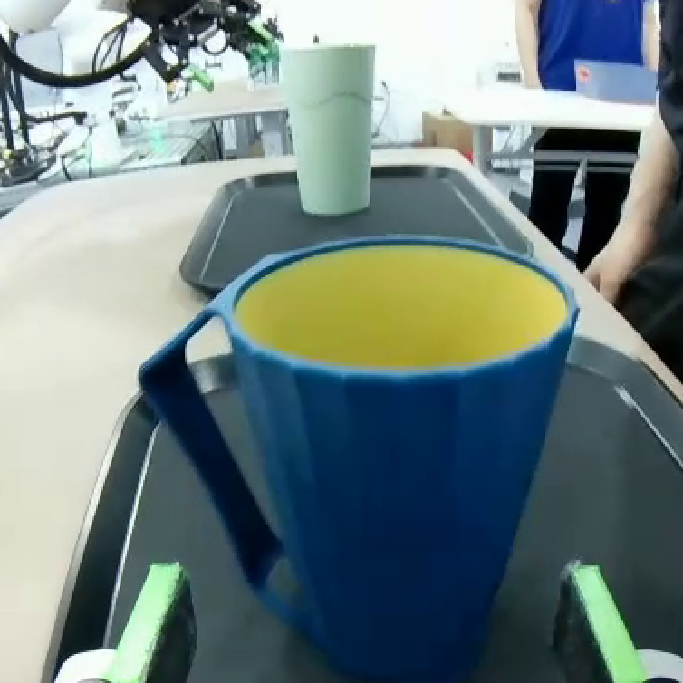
need width of the tall pale mint-green plastic tumbler
Report lengths in cm. Leave out the unit.
Answer:
7.3
Which of the mug at (397, 439) and the tall pale mint-green plastic tumbler is at the front, depth-wise?
Answer:
mug
